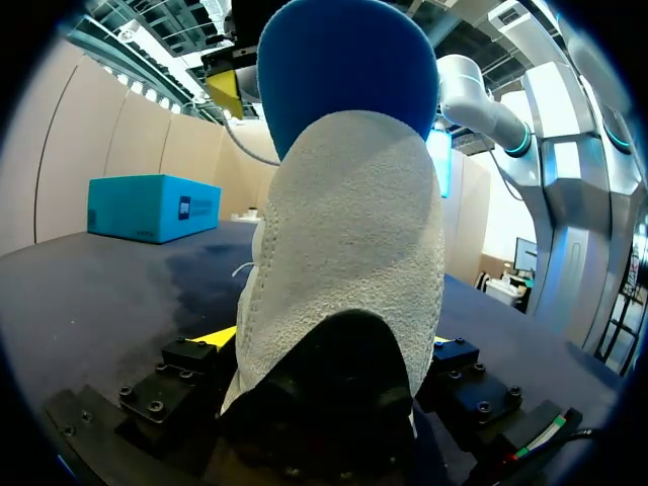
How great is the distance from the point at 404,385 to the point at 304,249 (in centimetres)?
5.1

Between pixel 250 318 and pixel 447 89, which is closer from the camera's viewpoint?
pixel 250 318

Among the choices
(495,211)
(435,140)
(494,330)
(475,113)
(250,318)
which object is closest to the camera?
(250,318)

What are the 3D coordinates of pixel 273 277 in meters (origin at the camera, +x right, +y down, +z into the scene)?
(-0.014, 0.009, 0.061)

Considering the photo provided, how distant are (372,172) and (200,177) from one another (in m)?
2.732

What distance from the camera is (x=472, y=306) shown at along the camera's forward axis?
25.7cm

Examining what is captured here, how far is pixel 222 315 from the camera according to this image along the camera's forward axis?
167 mm

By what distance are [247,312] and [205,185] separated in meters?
0.598

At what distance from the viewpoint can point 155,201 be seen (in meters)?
0.320

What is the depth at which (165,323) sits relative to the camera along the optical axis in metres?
0.129

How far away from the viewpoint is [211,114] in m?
4.081

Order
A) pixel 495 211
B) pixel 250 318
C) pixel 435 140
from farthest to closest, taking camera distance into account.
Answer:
pixel 495 211, pixel 435 140, pixel 250 318

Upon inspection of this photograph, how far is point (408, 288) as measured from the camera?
6.0 centimetres

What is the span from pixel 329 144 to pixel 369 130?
0.048 feet

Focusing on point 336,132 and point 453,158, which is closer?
point 336,132

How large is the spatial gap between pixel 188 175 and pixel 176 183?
223.5 centimetres

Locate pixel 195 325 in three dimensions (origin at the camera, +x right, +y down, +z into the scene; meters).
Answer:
(-0.101, 0.062, 0.142)

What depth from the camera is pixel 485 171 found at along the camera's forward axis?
2210mm

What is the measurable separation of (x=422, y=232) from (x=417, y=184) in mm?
16

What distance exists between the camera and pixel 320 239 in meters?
0.061

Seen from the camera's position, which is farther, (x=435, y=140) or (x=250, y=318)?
(x=435, y=140)

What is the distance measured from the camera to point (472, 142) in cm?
277.3

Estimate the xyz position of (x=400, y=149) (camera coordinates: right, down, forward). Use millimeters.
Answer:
(27, -33, 64)
